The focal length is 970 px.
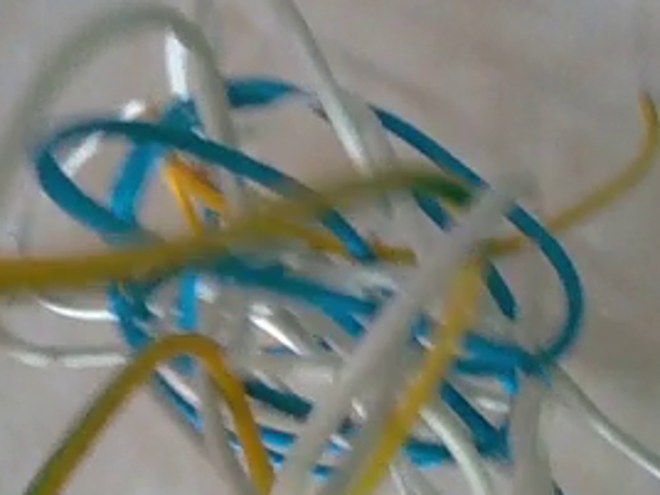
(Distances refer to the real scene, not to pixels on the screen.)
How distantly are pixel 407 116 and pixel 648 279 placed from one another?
0.05 metres

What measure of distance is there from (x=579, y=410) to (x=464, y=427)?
0.61 inches

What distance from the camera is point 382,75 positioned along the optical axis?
16.3 cm

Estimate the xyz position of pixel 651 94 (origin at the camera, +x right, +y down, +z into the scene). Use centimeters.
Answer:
(4.4, -2.1, 13.0)

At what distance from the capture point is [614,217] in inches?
5.11

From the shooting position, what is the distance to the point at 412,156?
15.5cm

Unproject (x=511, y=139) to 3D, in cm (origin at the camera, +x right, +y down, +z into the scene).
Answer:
(2.7, -1.6, 14.4)

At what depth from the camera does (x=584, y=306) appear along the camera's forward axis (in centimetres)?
13.0

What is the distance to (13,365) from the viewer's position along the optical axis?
215mm

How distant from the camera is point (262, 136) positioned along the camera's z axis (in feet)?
0.59

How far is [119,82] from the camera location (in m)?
0.21

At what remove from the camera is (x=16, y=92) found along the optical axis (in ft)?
0.77

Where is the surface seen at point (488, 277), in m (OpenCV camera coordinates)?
(0.023, 0.004, 0.136)

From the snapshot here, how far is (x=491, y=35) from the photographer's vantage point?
150 millimetres
